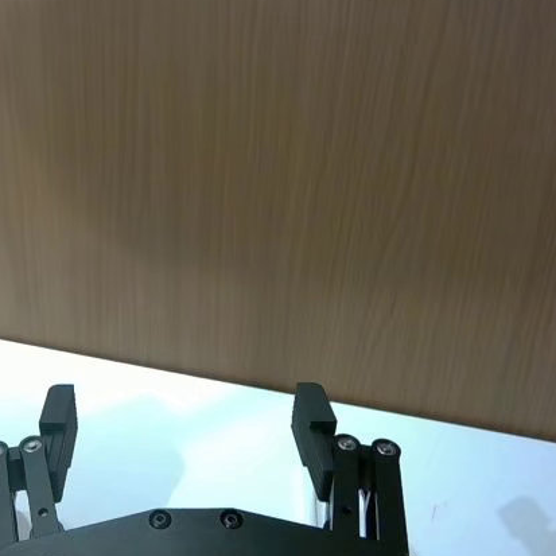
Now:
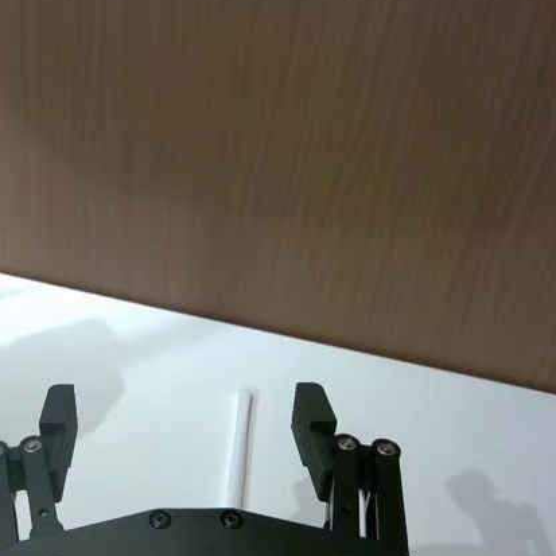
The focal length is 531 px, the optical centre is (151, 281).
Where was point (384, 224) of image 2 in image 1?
[435, 288]
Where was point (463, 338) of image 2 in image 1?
[528, 400]
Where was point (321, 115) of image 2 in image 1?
[363, 186]
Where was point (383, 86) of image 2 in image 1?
[424, 157]
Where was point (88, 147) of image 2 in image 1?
[134, 226]
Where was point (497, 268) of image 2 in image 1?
out of view
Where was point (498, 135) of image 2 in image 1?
[546, 198]
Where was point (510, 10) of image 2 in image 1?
[546, 81]
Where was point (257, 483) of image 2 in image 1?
out of view
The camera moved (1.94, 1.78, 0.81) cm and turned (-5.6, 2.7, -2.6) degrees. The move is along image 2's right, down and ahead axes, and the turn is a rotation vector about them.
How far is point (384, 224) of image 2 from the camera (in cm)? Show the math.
Match in image 1: (435, 288)
Lens distortion: small
With the camera's turn undone = (435, 288) rotated by (5.6, -2.7, 2.6) degrees = (405, 249)
Parallax in y = 249 - 224 = 25 px
Pixels from centre = 249 - 281 = -32 px
Depth = (focal length * move down - pixels from centre * move ahead) / parallax = (531 * 1.78 - (-32) * 0.81) / 25 = (945.18 - (-25.92)) / 25 = 971.1 / 25 = 38.8 cm
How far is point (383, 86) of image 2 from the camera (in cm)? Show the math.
Match in image 1: (424, 157)
Lens distortion: small
With the camera's turn undone = (424, 157) rotated by (5.6, -2.7, 2.6) degrees = (406, 117)
Parallax in y = 117 - 86 = 31 px
Pixels from centre = 117 - 281 = -164 px
Depth = (focal length * move down - pixels from centre * move ahead) / parallax = (531 * 1.78 - (-164) * 0.81) / 31 = (945.18 - (-132.84)) / 31 = 1078.02 / 31 = 34.8 cm
